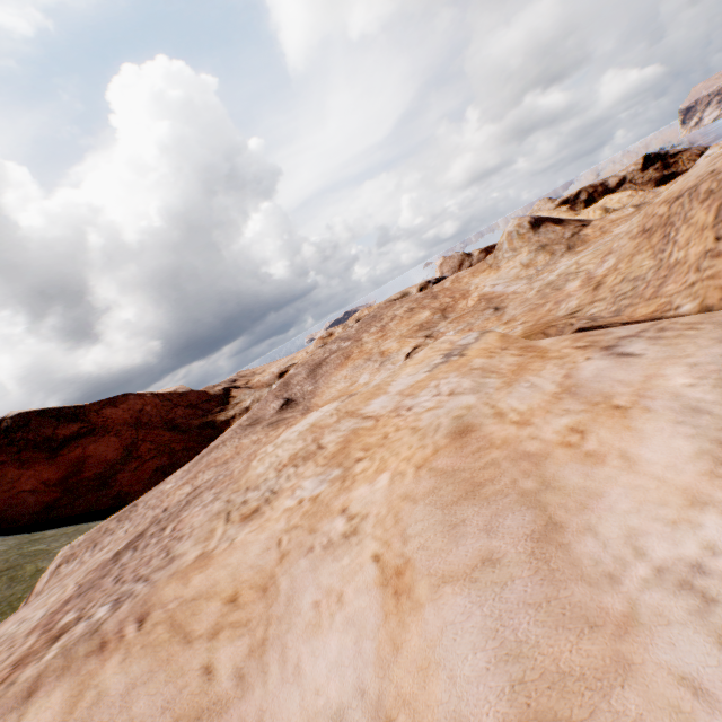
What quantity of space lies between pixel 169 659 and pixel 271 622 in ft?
3.60

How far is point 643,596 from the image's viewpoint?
2258 millimetres

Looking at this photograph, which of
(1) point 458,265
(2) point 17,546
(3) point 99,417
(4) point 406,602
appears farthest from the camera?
(1) point 458,265

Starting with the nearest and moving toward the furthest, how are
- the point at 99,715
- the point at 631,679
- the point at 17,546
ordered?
the point at 631,679 → the point at 99,715 → the point at 17,546

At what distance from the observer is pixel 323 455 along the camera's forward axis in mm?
6590

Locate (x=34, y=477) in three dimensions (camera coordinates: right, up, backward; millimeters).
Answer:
(-18080, -6464, -19984)

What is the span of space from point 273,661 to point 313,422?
18.0 ft

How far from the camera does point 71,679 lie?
3754 mm

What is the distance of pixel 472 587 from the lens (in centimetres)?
278

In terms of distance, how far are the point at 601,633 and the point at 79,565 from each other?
33.0 feet

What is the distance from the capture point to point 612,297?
8086 millimetres

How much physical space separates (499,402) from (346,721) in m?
3.89

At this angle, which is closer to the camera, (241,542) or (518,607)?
(518,607)

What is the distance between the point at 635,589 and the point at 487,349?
16.7 ft

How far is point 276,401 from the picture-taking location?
16.8 meters

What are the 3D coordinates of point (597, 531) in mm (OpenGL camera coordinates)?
(1813, -1311, -2770)

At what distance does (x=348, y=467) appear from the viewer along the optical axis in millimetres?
5645

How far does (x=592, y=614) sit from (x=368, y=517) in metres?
2.30

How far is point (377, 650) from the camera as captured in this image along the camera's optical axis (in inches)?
107

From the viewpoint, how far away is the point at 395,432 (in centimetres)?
593

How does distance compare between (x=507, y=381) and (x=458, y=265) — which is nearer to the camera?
(x=507, y=381)

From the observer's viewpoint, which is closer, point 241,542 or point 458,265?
point 241,542

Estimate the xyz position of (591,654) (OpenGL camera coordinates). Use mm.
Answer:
(1359, -1731, -2127)
